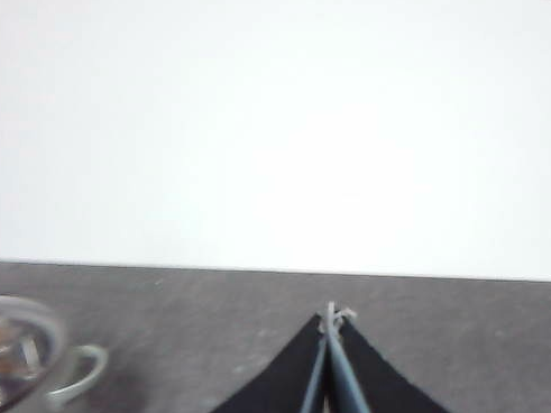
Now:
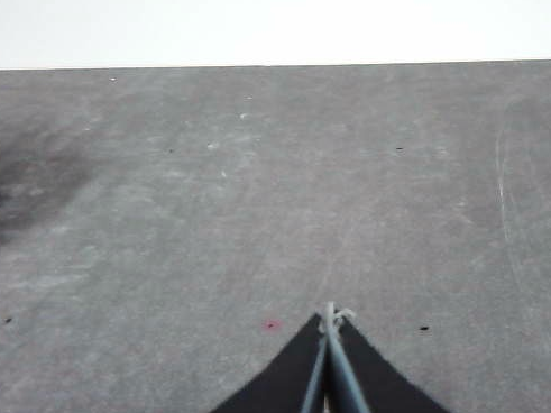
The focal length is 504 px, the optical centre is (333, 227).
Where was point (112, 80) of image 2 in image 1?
[161, 282]
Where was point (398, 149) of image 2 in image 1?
hidden
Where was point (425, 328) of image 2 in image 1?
out of view
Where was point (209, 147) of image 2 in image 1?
[239, 370]
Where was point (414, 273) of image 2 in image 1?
out of view
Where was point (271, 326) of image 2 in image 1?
out of view
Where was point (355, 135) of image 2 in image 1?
hidden
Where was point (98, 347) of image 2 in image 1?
out of view
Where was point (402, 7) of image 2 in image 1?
[389, 239]
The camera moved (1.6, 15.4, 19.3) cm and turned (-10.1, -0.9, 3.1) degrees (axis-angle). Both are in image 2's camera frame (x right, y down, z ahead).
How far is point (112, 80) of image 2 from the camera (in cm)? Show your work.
Match in image 1: (161, 282)
Lens distortion: small
Corrected for the turn = (161, 282) rotated by (10.1, 0.9, -3.1) degrees = (171, 202)
Parallax in y = 202 - 80 = 122 px
Pixels from centre = 202 - 227 = -25 px
Depth = (focal length * move down - pixels from centre * move ahead) / parallax = (504 * 15.4 - (-25) * 19.3) / 122 = (7761.6 - (-482.5)) / 122 = 8244.1 / 122 = 67.6 cm
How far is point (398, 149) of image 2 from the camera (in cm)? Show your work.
Match in image 1: hidden, so can't triangulate
Depth ≈ 48.5 cm
